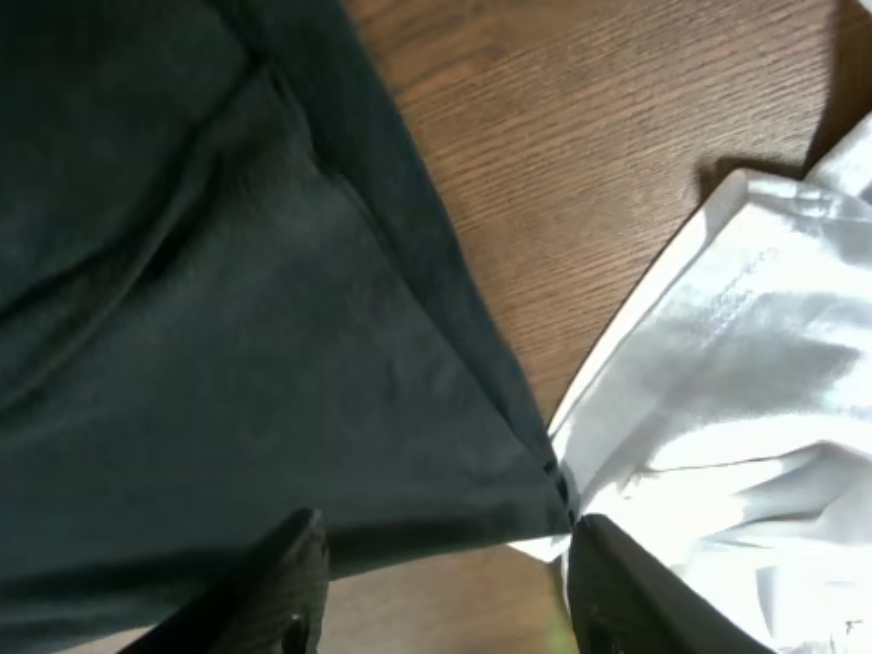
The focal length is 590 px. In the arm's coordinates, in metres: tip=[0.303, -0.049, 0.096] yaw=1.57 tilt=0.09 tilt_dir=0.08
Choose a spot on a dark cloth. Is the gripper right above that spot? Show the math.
Dark cloth: pixel (188, 347)
Where the gripper would land: (446, 269)
Error right in the image ≈ -0.089 m
Error up in the image ≈ -0.030 m
Image right, in the arm's axes = (cos(yaw), sin(yaw)) = (cos(1.57), sin(1.57)) = (0.001, 1.000)
Image up, in the arm's axes = (-sin(yaw), cos(yaw)) = (-1.000, 0.001)
Move = error right * image right + error up * image up = -0.089 * (0.001, 1.000) + (-0.030) * (-1.000, 0.001) = (0.030, -0.089) m
Target = tip + move = (0.303, -0.049) + (0.030, -0.089) = (0.333, -0.138) m
Length of the move = sqrt(0.030^2 + (-0.089)^2) = 0.094 m
Lined up (within 0.02 m)? 0.094 >= 0.02, so no
